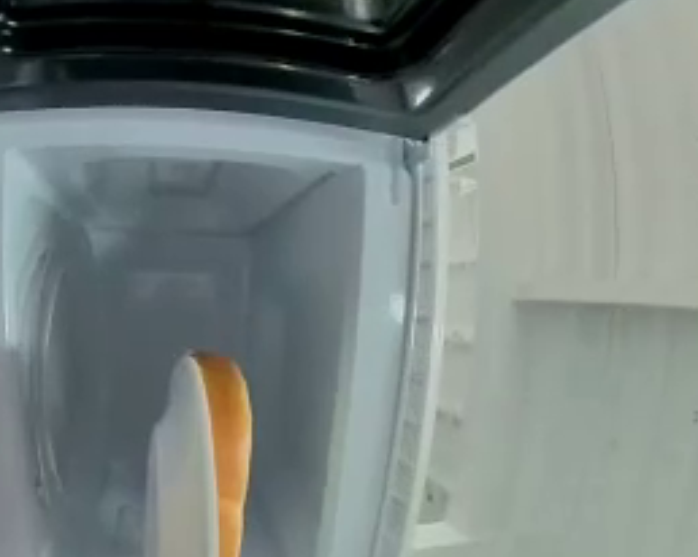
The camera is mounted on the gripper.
- Would you say the surface at <28, 550> or the surface at <228, 263> is farther from the camera?
- The surface at <228, 263>.
- Next, the distance between the surface at <228, 263> and the surface at <44, 250>. Give it in meters.
- 0.245 m.
- Tell me whether the surface at <407, 101> is closer to the camera than the surface at <315, 496>. True or false?
- True.
- Need depth of the surface at <44, 250> from the camera. Give it in meters.
- 0.197 m.
- the camera and the surface at <282, 193> less than 0.5 m apart? True or false?
- True.
- What's the camera depth reading for the surface at <474, 404> (meters)?
- 2.298 m.
- Checking: how far is the surface at <28, 550> from the surface at <474, 404> (meters)?
- 2.401 m.
